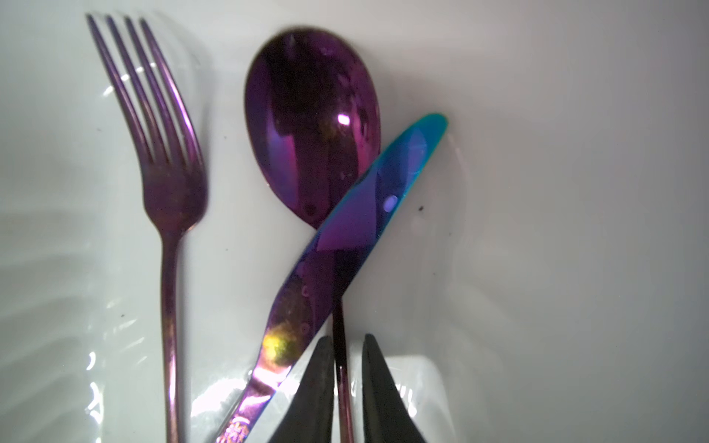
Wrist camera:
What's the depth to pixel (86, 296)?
3.6 inches

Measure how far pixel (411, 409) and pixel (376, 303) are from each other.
1.7 inches

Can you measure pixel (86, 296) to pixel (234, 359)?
2.3 inches

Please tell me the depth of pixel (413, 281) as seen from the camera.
3.6 inches

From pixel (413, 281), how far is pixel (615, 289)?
3.1 inches

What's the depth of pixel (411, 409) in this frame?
3.9 inches

